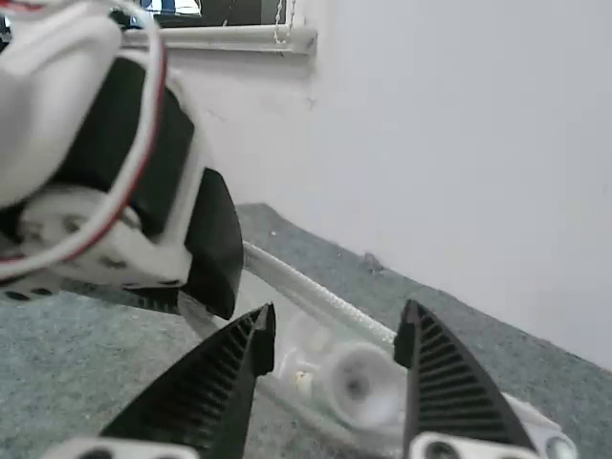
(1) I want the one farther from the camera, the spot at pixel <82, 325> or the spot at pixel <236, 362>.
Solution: the spot at pixel <82, 325>
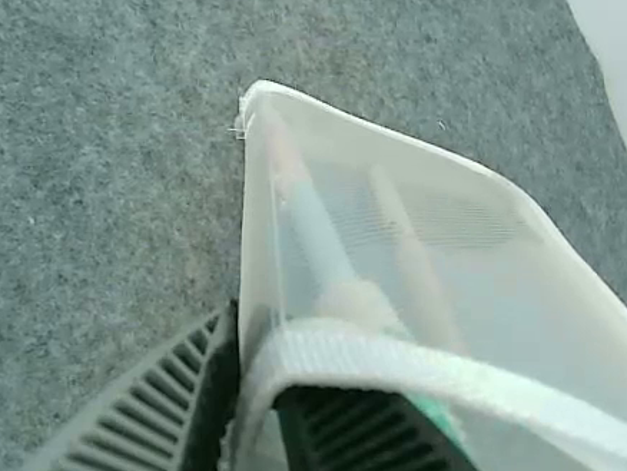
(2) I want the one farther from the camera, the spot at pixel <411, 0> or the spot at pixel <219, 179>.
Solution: the spot at pixel <411, 0>
